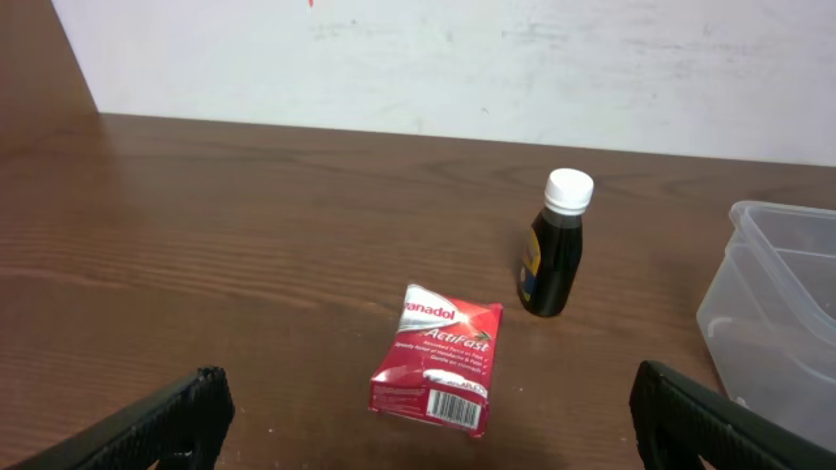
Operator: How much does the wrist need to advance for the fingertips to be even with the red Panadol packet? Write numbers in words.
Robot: four inches
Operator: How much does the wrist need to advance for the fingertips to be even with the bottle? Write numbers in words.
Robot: seven inches
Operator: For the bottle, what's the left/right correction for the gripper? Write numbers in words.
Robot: four inches right
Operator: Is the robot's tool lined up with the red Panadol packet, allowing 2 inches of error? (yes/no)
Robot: no
